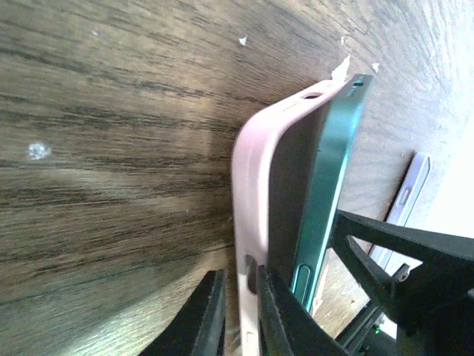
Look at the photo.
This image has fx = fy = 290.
In the camera view, which horizontal direction from the gripper is the teal phone at pixel <321, 152> in?
right

If the gripper were moved 2cm forward, would its fingertips pass beyond the pink case at pixel <259, 136>?
yes

So if the teal phone at pixel <321, 152> were to go to where the pink case at pixel <259, 136> is, what's that move in the camera's left/right, up/down and forward/back?
1.5cm left / 0.5cm up / 0.8cm forward

